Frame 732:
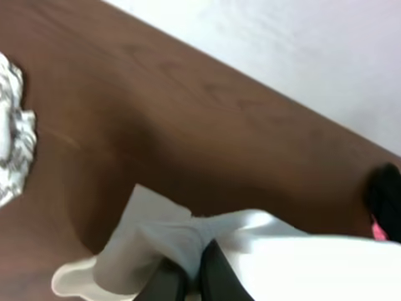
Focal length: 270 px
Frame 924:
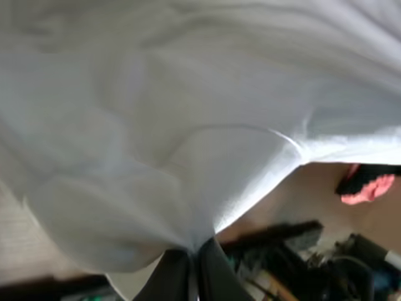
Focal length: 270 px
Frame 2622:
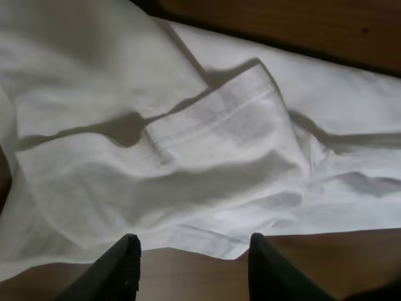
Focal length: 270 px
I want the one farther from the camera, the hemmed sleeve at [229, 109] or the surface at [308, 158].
surface at [308, 158]
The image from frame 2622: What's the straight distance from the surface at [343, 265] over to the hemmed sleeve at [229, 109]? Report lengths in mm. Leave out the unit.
313
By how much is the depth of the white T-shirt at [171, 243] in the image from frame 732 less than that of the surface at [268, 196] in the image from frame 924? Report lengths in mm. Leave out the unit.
425
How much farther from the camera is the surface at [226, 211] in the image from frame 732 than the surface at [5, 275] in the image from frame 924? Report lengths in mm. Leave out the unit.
263
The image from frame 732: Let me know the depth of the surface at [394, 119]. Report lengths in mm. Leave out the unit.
785
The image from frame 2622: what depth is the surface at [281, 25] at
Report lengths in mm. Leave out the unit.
183
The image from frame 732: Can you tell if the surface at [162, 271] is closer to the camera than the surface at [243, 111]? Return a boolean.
True
